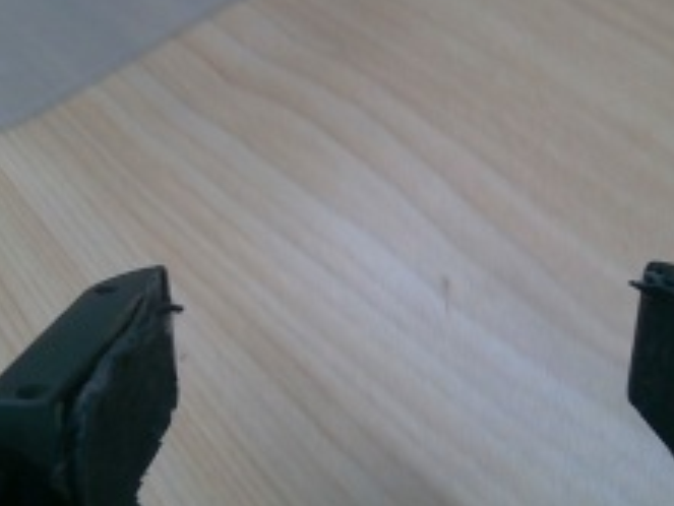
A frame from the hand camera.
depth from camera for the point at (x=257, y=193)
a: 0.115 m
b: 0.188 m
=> b: 0.188 m
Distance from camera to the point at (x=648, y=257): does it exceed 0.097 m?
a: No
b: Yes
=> b: Yes
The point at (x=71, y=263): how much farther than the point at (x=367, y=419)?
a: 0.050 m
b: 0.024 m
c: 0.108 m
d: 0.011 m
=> b: 0.024 m
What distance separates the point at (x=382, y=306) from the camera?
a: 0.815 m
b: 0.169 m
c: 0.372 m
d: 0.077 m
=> b: 0.169 m
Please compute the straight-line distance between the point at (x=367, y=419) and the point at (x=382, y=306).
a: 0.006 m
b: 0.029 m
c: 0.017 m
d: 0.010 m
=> b: 0.029 m
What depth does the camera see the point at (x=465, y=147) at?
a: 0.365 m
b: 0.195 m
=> b: 0.195 m
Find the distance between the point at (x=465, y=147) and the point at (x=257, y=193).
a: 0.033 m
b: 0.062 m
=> b: 0.062 m
